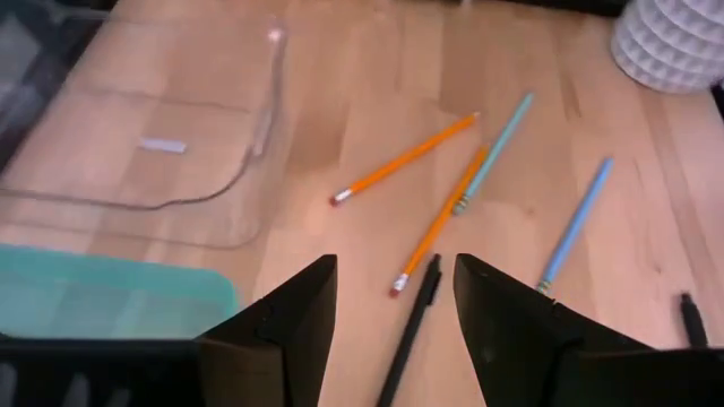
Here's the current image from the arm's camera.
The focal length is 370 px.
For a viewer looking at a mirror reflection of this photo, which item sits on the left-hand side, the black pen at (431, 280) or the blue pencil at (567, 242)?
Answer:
the blue pencil
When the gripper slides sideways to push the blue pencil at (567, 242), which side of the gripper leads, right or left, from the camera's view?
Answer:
right
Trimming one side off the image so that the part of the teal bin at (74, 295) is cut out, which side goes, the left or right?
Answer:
left
